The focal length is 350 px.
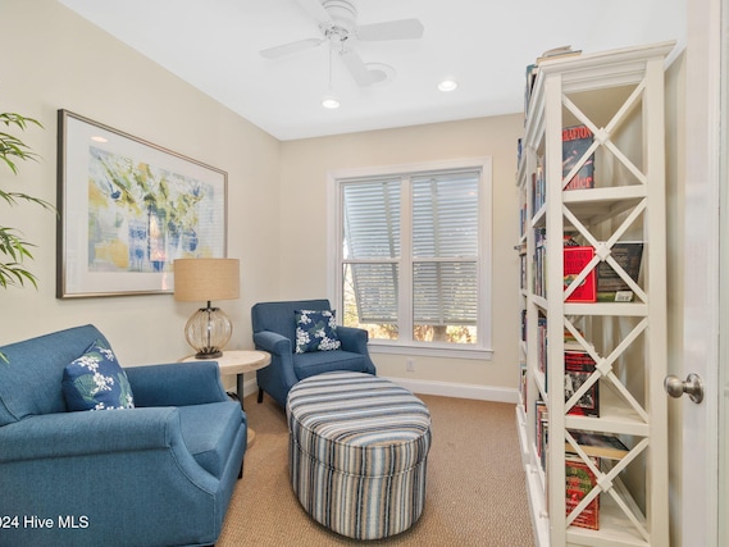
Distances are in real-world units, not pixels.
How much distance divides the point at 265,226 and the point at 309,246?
487 mm

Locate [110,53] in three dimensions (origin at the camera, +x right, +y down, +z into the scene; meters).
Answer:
(-1.53, -1.34, 2.22)

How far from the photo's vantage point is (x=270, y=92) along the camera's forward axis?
2.87m

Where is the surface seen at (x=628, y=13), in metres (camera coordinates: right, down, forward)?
(1.21, -1.19, 1.54)

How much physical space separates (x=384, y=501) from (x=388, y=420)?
32 cm

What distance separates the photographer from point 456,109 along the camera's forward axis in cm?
305

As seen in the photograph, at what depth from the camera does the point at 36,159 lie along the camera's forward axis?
1.85 metres

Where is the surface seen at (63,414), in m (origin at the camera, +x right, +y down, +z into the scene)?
(-1.08, 0.51, 1.32)

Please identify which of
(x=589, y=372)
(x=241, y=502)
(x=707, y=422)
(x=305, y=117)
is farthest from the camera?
(x=305, y=117)

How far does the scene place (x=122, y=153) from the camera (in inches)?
89.4

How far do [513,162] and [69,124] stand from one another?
10.3ft

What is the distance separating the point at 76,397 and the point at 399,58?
2.53 metres

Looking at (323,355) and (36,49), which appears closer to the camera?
(36,49)

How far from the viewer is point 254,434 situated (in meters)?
2.44

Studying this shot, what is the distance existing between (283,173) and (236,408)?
271 centimetres

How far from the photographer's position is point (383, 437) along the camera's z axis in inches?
60.1

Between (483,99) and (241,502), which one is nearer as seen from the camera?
(241,502)

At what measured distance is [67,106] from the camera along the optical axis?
6.55 ft

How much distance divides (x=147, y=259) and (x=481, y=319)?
8.92 ft

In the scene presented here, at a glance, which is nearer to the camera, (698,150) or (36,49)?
(698,150)

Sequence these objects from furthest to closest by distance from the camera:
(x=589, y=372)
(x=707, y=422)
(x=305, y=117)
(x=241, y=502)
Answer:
(x=305, y=117) → (x=241, y=502) → (x=589, y=372) → (x=707, y=422)

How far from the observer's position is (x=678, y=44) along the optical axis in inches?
43.4

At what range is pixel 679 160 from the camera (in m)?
1.11
